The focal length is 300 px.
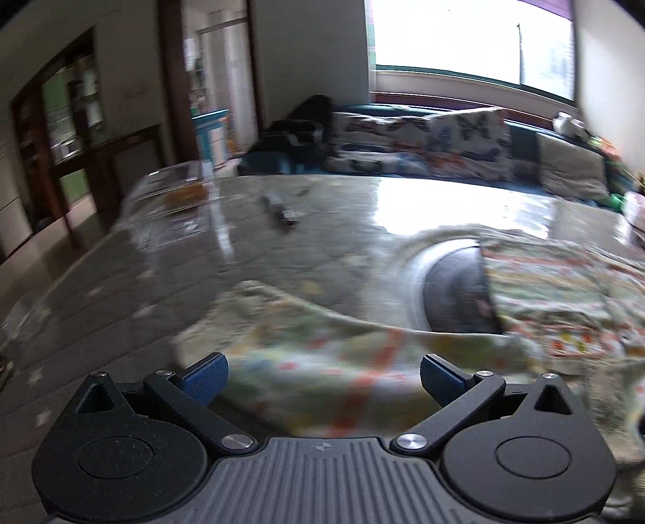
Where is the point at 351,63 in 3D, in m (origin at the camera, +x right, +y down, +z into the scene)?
(0.175, -1.454, 1.585)

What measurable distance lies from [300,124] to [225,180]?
1.006 m

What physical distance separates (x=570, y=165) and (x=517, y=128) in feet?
1.479

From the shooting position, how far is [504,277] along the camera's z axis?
26.9 centimetres

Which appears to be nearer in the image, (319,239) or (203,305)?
(203,305)

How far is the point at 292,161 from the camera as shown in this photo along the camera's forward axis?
1370 millimetres

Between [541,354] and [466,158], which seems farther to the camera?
[466,158]

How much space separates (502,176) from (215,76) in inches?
148.61

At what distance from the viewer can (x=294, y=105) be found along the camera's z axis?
5.953ft

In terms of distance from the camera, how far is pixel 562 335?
0.198 m

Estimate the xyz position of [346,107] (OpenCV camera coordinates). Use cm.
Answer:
(14.3, -115.4, 172.2)

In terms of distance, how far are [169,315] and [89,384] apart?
7.37 inches

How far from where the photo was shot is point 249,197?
471 mm

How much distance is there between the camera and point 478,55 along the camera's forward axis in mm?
1827

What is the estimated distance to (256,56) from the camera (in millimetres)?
1618

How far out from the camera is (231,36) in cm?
289.8

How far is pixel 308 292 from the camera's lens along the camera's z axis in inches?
10.52

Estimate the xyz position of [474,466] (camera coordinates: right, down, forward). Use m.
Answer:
(0.032, 0.039, 0.050)

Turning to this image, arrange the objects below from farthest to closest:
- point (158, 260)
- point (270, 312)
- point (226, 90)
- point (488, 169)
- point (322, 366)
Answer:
1. point (226, 90)
2. point (488, 169)
3. point (158, 260)
4. point (270, 312)
5. point (322, 366)

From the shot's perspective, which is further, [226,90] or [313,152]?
[226,90]

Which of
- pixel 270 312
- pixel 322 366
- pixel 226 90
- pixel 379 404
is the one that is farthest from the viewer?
pixel 226 90

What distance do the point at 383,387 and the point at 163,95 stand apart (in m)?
2.657

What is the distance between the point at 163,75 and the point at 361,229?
8.169ft
